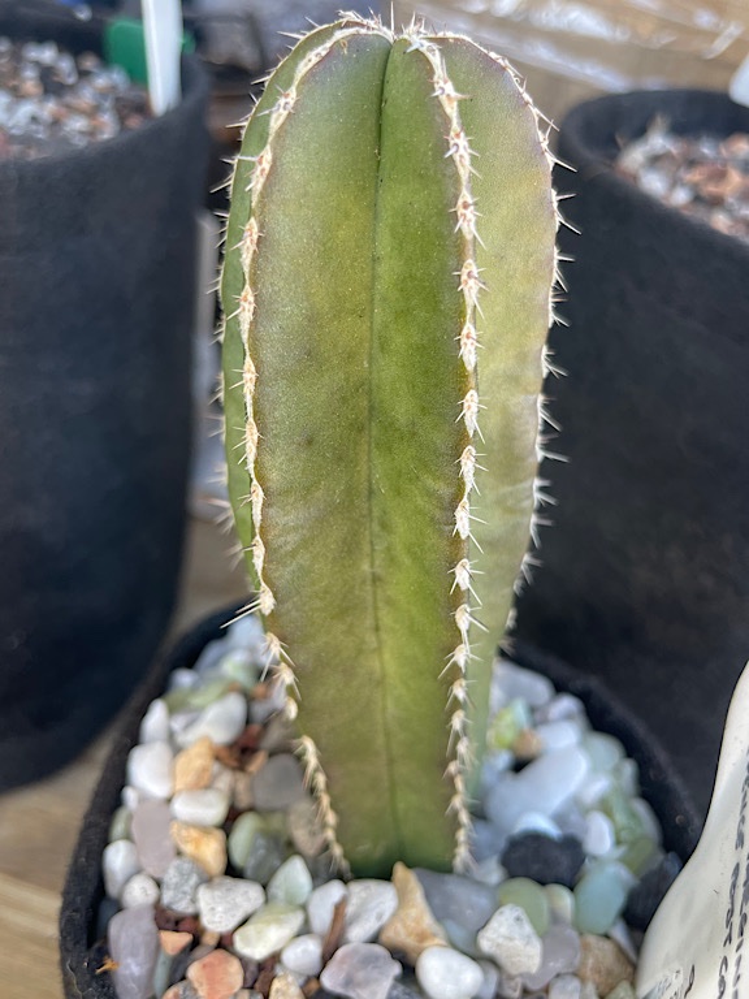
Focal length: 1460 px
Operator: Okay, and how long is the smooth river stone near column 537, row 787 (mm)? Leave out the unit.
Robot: 22
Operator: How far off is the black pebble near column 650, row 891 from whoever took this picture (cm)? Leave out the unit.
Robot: 25.7
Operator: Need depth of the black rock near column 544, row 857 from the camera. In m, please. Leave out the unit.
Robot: 0.260
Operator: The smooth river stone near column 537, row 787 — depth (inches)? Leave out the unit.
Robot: 10.9
